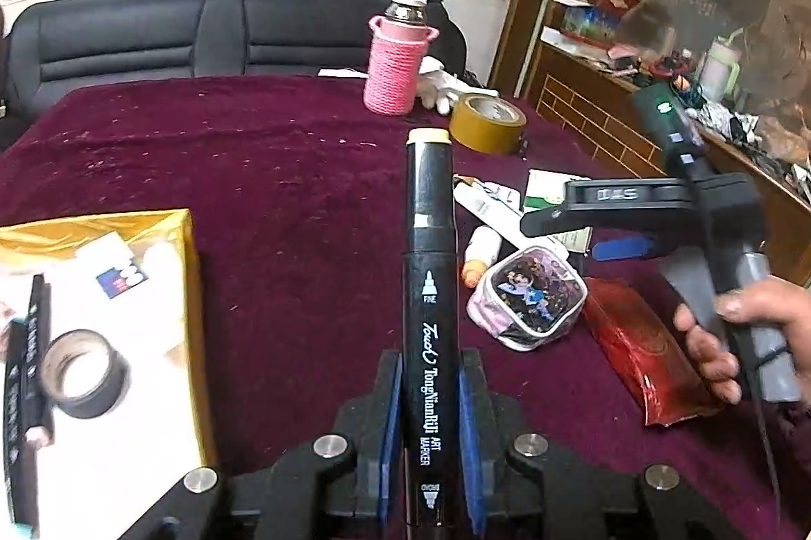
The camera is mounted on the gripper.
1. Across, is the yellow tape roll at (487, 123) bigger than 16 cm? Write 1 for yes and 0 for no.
0
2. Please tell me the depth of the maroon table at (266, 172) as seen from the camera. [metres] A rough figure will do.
0.42 m
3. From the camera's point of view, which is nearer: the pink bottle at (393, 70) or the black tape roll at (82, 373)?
the black tape roll
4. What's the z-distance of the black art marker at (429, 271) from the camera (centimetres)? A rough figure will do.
11 cm
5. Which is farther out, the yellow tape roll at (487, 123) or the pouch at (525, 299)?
the yellow tape roll
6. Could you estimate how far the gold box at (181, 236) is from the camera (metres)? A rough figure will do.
0.26 m
